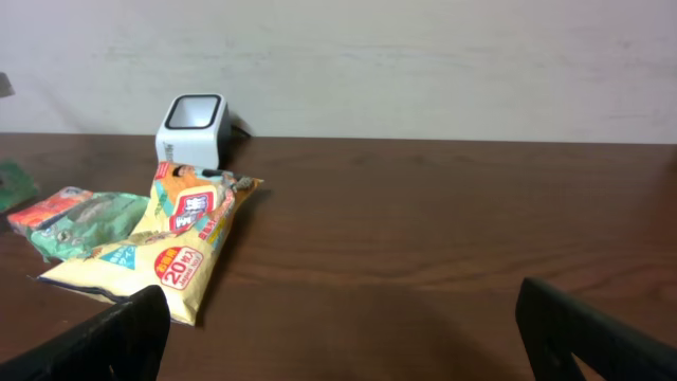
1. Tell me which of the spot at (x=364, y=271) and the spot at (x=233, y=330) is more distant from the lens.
the spot at (x=364, y=271)
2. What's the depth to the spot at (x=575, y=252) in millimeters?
359 millimetres
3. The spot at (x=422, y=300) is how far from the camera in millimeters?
309 millimetres
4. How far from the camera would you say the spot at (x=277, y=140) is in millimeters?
618 millimetres
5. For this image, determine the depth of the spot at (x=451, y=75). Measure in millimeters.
565 millimetres
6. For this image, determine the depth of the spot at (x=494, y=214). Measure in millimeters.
421 millimetres
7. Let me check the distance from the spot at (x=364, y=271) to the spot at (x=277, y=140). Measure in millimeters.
351 millimetres
